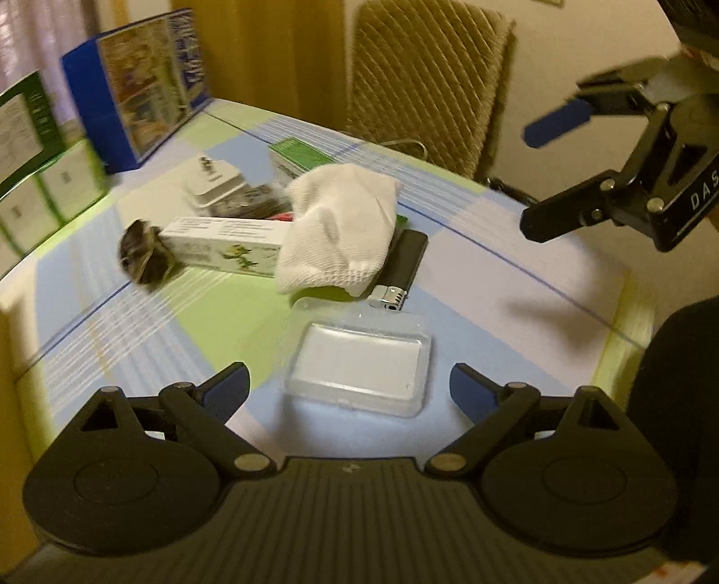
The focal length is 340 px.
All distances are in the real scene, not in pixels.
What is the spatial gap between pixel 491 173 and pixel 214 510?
932 millimetres

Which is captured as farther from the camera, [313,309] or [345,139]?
[345,139]

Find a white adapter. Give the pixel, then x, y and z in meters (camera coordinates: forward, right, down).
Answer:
(213, 182), at (0.315, -0.142, -0.106)

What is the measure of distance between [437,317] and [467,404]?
117mm

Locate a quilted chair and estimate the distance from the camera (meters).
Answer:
[427,85], 0.692 meters

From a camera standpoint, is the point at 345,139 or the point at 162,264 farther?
the point at 345,139

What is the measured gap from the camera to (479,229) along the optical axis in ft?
0.96

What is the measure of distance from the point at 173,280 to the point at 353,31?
81.6 cm

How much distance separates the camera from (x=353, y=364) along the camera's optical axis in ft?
0.69

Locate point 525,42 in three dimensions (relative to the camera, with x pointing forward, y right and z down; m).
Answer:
(0.519, 0.384, -0.535)

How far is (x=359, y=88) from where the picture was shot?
0.82 meters

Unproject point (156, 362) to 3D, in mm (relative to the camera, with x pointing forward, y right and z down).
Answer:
(214, -143, 57)

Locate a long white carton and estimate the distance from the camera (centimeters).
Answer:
[224, 245], 24.6 centimeters

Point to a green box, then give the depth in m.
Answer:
[299,152], 0.292 m

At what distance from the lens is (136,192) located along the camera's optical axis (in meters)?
0.38

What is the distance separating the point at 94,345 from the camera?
0.22 m

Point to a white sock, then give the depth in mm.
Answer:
[339, 229], 220 mm

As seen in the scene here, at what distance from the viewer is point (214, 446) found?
0.210 feet

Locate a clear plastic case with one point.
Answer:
[359, 364]

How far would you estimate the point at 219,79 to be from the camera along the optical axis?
61.9cm

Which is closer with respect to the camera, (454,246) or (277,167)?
(454,246)

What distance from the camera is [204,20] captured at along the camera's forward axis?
49.8 centimetres

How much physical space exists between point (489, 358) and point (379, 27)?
0.84m
